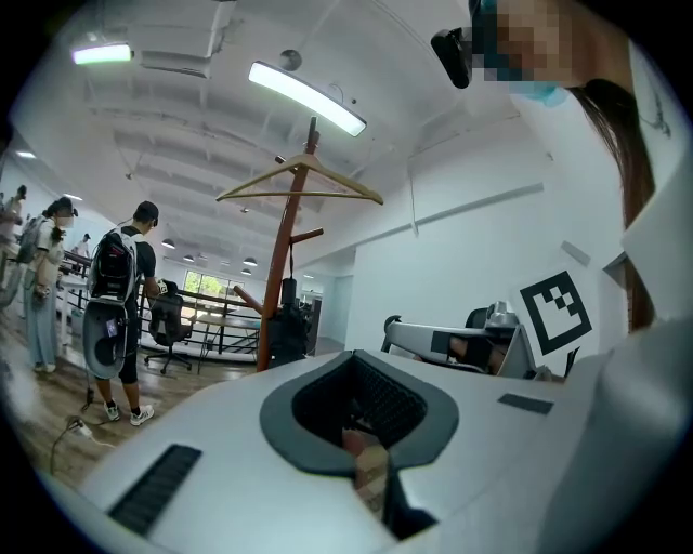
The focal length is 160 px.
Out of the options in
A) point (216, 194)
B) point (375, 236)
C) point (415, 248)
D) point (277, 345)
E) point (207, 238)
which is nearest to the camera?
point (277, 345)

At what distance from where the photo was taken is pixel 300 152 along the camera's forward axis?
217.8 centimetres

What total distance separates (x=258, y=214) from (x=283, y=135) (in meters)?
2.429

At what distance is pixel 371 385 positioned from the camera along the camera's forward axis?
3.21 inches

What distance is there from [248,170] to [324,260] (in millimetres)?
2441

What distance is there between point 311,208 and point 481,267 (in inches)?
145.43

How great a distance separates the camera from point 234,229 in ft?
13.902

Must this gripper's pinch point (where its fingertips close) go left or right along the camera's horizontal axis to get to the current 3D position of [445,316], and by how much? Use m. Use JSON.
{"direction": "right", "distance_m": 0.806}

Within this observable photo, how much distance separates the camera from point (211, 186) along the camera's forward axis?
2.913m

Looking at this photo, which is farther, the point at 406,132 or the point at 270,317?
the point at 406,132

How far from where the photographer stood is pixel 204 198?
3.039 metres

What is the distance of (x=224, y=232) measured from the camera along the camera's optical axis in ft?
13.846

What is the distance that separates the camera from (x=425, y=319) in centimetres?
136.4

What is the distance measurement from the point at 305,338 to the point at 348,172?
2.999 metres

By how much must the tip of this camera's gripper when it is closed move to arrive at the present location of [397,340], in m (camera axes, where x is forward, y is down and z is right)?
(0.032, 0.008, 0.038)

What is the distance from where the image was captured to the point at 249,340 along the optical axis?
9.132 feet

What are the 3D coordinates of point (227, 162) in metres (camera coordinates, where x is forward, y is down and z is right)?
(2.401, -2.194, -2.355)

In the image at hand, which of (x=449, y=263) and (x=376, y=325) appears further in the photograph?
(x=376, y=325)

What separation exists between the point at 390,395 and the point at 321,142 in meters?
2.858

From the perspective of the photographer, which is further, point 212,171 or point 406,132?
point 212,171

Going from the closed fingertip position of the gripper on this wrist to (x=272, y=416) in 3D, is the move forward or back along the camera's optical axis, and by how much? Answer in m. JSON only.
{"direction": "back", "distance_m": 0.066}

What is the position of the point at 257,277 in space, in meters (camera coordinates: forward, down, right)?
(4.753, 0.099, -2.860)

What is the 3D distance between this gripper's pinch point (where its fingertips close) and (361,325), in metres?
1.965

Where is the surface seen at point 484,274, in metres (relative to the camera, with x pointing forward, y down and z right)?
(1.055, -0.001, 1.060)

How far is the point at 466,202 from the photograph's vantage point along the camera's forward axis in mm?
1225

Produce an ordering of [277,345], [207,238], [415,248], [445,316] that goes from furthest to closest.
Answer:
[207,238], [415,248], [445,316], [277,345]

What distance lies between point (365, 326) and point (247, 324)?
67.73 inches
